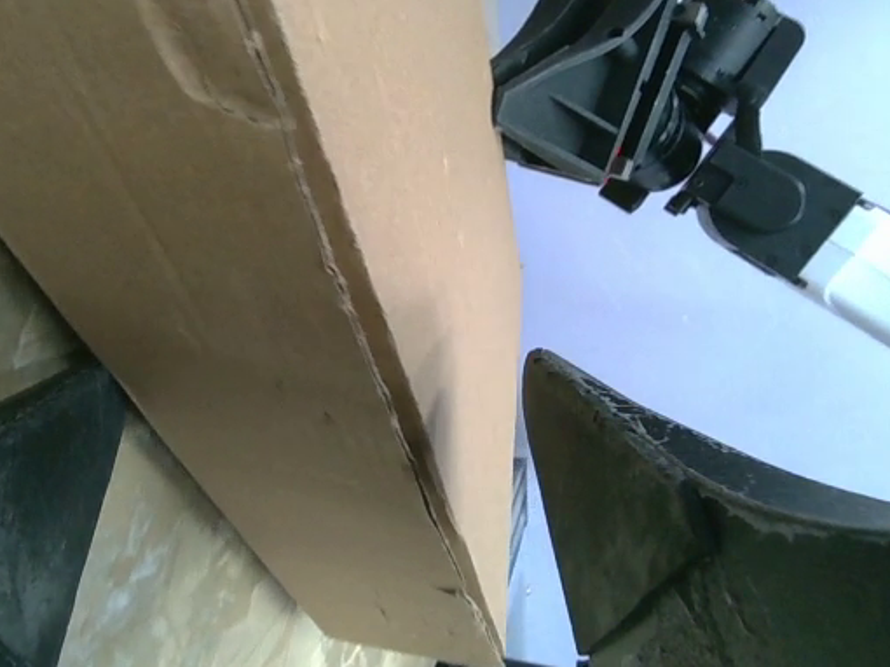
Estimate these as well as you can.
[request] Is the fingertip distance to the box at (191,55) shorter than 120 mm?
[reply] Yes.
